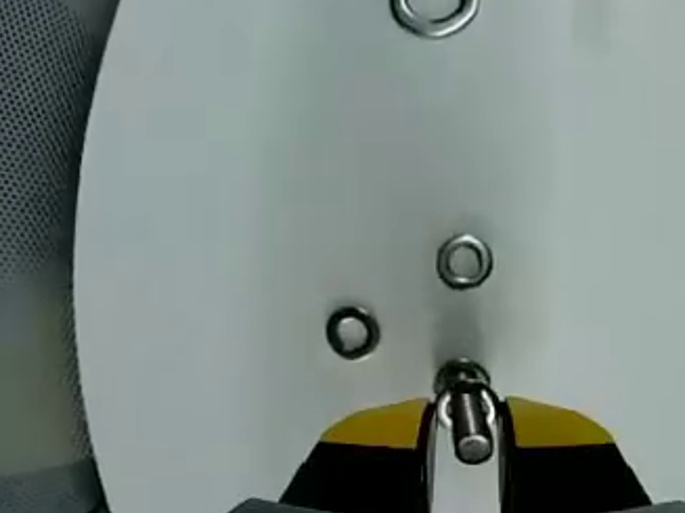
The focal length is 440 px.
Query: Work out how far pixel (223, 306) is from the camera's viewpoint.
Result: 17.4 centimeters
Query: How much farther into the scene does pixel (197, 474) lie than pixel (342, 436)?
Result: 8.6 centimeters
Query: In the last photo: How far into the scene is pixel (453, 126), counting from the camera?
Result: 15.4 centimeters
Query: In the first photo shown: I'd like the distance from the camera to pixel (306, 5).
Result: 16.7 centimeters
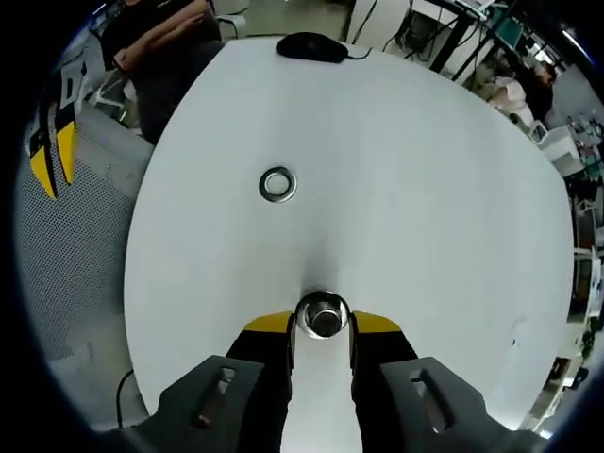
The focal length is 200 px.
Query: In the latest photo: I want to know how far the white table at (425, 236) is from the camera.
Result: 19.2 centimeters
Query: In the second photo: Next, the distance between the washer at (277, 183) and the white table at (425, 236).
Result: 16.3 centimeters
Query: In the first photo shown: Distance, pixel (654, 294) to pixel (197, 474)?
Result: 21.0 centimeters
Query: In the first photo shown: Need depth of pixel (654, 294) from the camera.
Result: 13.9 centimeters
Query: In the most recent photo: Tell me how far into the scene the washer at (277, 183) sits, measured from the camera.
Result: 19.0 centimeters
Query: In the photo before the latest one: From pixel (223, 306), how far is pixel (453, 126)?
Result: 11.4 centimeters
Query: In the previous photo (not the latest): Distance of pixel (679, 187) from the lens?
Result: 13.5 centimeters
